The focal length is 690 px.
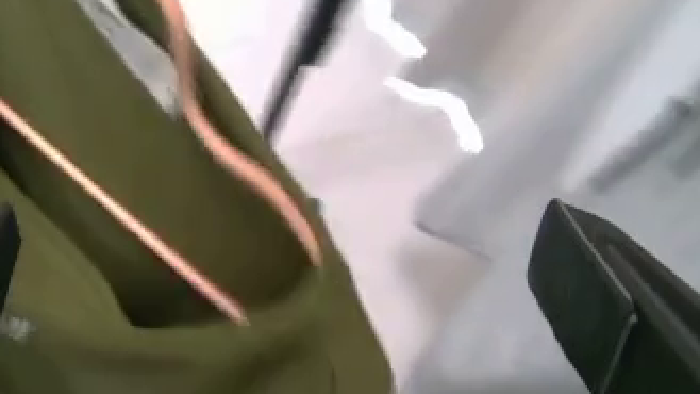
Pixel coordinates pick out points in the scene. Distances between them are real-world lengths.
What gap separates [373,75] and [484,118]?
0.26 metres

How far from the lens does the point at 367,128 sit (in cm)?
153.0

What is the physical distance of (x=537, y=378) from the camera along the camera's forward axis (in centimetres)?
50.2

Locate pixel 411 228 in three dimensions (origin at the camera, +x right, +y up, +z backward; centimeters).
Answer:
(11.8, -6.6, -142.5)

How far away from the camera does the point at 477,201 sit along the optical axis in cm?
90.8

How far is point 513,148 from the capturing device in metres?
0.86

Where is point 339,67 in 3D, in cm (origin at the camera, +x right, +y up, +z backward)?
(-3.0, 29.4, -159.7)

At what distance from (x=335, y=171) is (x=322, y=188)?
0.06 metres

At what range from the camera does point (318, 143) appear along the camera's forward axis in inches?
57.53

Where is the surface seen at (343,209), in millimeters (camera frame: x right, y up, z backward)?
(-17, -26, -1394)

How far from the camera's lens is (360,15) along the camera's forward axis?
1706 mm

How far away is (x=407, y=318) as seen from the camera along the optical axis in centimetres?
131.2

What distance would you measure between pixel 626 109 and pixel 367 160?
0.89 meters

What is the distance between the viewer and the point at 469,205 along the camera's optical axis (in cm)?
92.4

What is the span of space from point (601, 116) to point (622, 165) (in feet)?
0.29

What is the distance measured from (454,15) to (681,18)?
3.012ft

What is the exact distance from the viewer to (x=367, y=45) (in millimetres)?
1661

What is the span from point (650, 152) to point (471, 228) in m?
0.38
